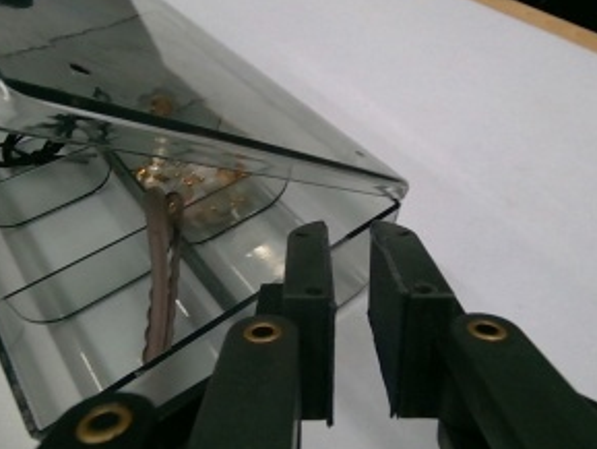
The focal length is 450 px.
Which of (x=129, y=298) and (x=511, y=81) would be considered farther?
(x=511, y=81)

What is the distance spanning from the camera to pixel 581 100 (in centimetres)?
27.5

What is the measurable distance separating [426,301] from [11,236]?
0.625ft

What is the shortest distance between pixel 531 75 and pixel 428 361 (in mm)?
283

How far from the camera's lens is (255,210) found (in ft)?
0.664

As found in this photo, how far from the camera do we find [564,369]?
161 mm

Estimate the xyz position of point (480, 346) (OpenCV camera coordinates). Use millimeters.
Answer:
(27, 18, 65)

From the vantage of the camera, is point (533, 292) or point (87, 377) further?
point (533, 292)

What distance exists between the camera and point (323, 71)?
29.4cm

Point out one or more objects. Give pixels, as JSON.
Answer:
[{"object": "black cord", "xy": [19, 150]}, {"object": "long pinkish clip", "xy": [155, 280]}]

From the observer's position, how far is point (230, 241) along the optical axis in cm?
19.6

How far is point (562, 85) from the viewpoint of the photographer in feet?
0.937

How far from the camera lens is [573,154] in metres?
0.241

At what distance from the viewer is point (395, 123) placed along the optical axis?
25.8 cm

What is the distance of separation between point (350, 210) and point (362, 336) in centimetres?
6.3

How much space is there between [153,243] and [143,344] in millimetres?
38

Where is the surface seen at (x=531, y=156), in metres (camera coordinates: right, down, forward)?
(0.127, -0.037, 0.240)

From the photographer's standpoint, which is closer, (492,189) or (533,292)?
(533,292)
